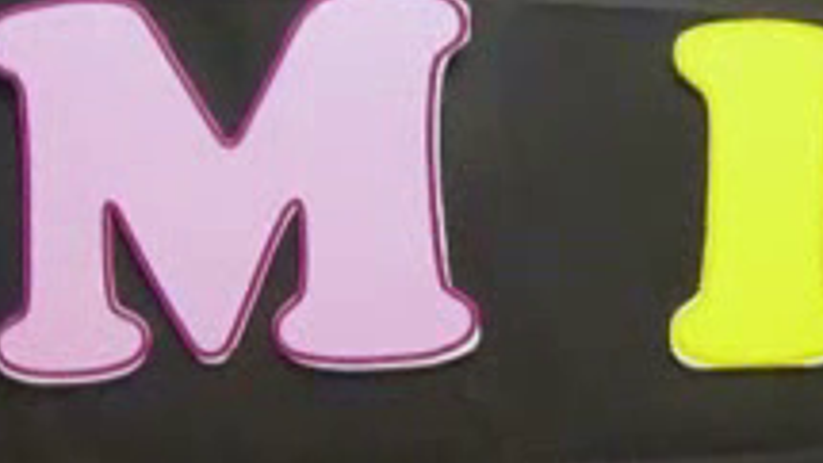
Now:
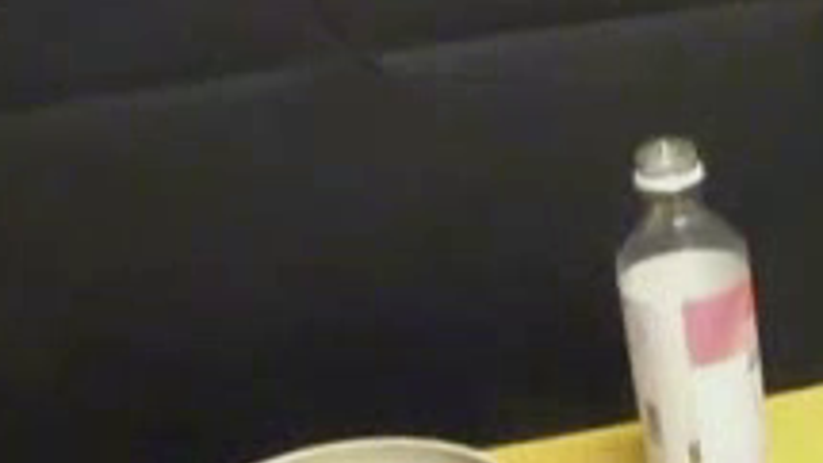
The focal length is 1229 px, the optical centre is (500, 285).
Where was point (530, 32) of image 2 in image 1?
[636, 462]
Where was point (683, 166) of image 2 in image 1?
out of view
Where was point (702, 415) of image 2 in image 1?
out of view
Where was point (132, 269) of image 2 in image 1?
out of view
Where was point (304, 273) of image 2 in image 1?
out of view
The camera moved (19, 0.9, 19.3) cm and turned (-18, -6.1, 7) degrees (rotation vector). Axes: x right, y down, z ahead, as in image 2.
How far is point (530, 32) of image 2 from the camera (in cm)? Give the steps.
Same point in image 1: (636, 462)
Lens distortion: too large to triangulate
Estimated depth: about 74.8 cm
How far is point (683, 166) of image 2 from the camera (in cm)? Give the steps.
Same point in image 1: out of view, so can't triangulate
Estimated depth: about 54.6 cm
